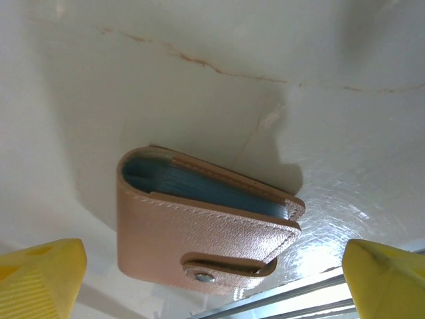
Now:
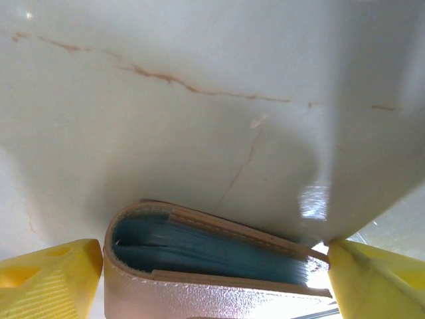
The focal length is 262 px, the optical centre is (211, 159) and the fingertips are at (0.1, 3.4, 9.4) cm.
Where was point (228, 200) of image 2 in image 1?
[239, 163]
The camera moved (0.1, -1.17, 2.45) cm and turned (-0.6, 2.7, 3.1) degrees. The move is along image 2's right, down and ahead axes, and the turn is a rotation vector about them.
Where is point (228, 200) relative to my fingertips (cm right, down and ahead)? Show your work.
Match in image 1: (239, 163)
Lens distortion: small
Corrected for the turn = (239, 163) rotated by (0.6, -2.7, -3.1) degrees = (227, 159)
Parallax in y = 159 - 200 = -41 px
Pixels from centre = 159 - 159 = 0 px
Depth = (focal length * move down - pixels from centre * move ahead) / parallax = (262 * (-1.17) - 0 * 2.45) / (-41) = (-306.54 - 0) / (-41) = -306.54 / (-41) = 7.5 cm
Right of the camera = (x - centre x) * depth / focal length = (228 - 211) * 7.5 / 262 = 0.5 cm
Down from the camera = (y - centre y) * depth / focal length = (200 - 159) * 7.5 / 262 = 1.2 cm
From the fingertips = (right, down, depth) - fingertips = (0.5, 1.2, 7.5) - (0.1, 3.4, 9.4) = (0.4, -2.2, -1.9) cm
Between the fingers? no
